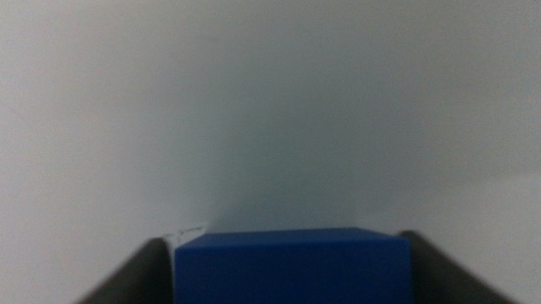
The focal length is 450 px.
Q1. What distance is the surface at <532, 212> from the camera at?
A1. 0.155 meters, roughly.

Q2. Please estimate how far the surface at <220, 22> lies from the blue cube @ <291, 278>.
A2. My estimate is 0.097 meters.

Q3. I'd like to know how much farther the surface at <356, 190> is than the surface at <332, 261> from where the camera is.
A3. Close to 0.051 meters.

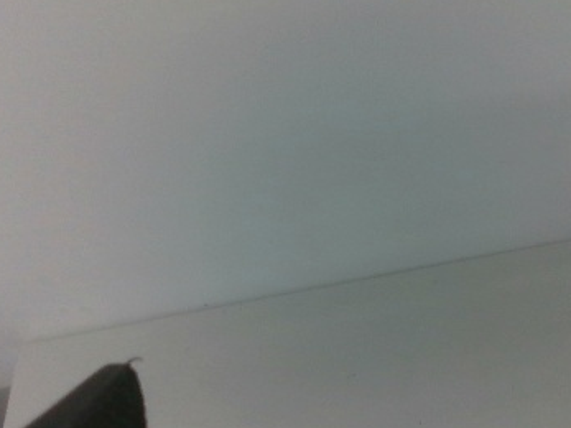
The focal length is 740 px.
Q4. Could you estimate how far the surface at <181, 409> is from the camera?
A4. Approximately 0.630 meters.

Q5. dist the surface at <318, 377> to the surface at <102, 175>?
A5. My estimate is 0.246 meters.

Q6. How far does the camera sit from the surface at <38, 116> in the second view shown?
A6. Roughly 0.588 meters.

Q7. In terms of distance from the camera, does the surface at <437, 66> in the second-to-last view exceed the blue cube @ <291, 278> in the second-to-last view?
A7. yes

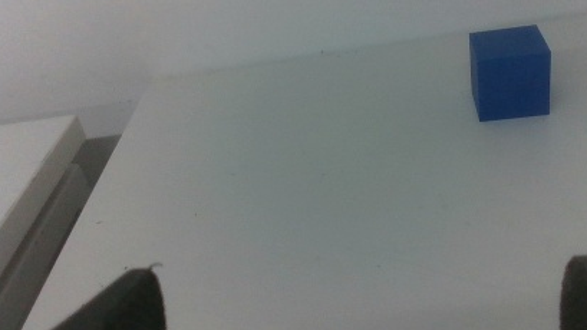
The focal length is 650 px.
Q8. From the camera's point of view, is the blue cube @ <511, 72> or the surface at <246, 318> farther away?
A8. It's the blue cube @ <511, 72>.

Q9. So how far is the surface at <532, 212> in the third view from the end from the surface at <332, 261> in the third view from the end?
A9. It comes to 0.091 meters.

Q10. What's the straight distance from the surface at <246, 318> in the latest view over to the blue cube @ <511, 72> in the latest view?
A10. That's roughly 0.240 meters.

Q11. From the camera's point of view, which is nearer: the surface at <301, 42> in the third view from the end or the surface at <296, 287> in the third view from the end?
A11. The surface at <296, 287> in the third view from the end is in front.

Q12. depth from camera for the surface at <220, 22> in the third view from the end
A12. Roughly 0.160 meters from the viewpoint.

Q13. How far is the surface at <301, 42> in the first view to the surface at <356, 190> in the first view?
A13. The distance is about 0.055 meters.

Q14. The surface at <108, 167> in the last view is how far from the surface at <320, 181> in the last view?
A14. It comes to 0.180 meters.

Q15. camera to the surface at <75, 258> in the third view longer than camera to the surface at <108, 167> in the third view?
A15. no

